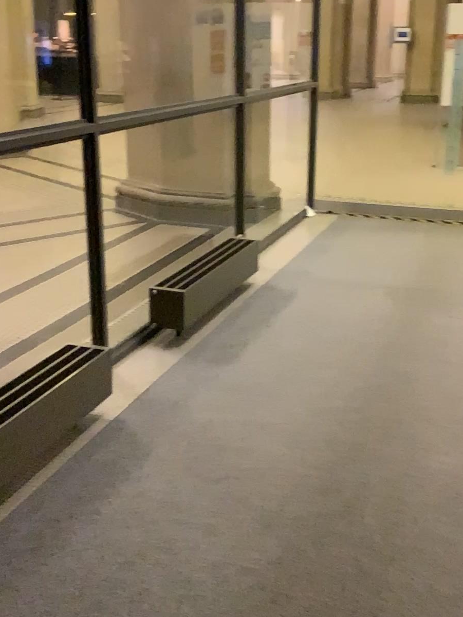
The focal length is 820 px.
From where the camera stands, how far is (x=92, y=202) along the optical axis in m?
3.66

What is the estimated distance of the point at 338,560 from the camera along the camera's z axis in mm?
2506

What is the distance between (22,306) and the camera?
4782mm

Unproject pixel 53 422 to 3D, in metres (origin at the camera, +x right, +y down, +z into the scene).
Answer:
(-0.66, 0.42, 3.13)

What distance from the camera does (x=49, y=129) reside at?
10.9ft

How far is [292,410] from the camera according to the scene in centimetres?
350

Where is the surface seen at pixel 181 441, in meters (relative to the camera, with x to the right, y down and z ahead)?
(-0.20, 0.52, 3.25)

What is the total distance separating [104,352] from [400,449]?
128 centimetres

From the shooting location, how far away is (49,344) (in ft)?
13.7

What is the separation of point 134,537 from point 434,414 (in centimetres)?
143

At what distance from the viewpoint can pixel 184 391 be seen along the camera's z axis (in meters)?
3.69

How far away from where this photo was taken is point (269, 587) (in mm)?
2396

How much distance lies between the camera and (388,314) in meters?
4.60

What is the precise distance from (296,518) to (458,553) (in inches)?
20.9

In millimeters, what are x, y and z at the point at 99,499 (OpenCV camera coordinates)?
(-446, 647, 2858)

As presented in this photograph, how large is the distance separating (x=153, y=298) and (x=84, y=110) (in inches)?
44.7
